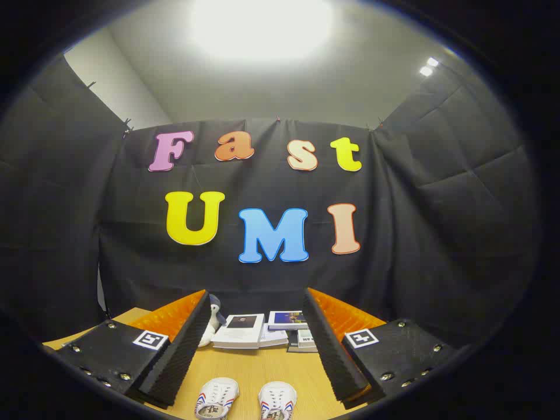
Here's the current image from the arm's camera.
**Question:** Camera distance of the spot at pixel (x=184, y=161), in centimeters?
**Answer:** 109.7 cm.

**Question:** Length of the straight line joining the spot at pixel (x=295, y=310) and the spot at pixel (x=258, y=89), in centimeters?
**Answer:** 279.9 cm.

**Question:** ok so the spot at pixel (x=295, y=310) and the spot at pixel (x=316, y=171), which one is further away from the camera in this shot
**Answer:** The spot at pixel (x=316, y=171).

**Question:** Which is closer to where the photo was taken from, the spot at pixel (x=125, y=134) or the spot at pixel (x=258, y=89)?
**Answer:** The spot at pixel (x=125, y=134).

